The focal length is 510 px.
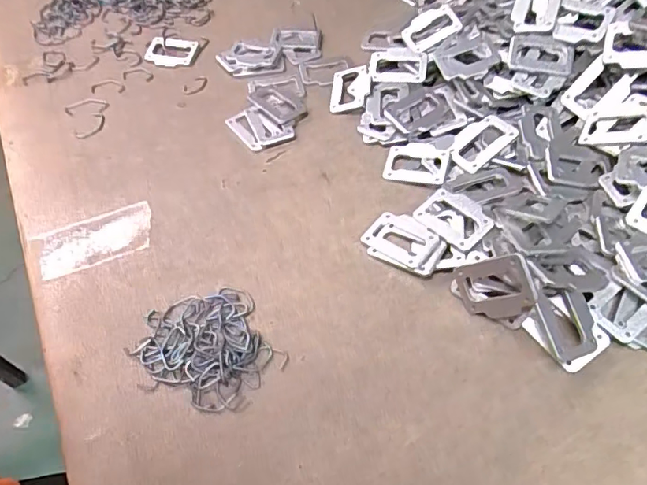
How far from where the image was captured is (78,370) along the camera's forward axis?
0.329 meters

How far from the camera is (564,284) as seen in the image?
0.313 metres

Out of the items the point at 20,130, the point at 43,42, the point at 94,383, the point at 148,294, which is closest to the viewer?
the point at 94,383

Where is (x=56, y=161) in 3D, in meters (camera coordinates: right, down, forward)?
(-0.236, -0.071, 0.447)

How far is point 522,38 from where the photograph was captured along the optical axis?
0.439 metres

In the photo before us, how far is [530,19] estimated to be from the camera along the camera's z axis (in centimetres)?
45.0

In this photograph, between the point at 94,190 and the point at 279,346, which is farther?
the point at 94,190

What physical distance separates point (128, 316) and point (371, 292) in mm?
169

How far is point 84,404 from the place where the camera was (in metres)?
0.317

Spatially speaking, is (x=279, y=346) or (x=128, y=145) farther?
(x=128, y=145)

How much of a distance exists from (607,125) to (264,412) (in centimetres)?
34.7

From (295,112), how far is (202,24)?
0.195 meters

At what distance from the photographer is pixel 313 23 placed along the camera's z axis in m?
0.538

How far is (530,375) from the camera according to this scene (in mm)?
315

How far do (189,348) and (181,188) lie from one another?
14.9 centimetres

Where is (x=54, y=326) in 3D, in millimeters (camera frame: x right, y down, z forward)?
(-184, 57, 346)

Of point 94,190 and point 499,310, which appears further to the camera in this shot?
point 94,190

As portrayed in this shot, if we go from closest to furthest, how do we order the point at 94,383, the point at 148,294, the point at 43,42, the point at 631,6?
the point at 94,383, the point at 148,294, the point at 631,6, the point at 43,42

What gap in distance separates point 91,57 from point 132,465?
16.18 inches

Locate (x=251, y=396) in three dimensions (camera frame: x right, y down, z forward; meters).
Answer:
(-0.045, 0.096, 0.315)

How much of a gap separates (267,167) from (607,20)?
1.012 ft

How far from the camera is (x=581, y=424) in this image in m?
0.299

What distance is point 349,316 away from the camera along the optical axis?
343 mm
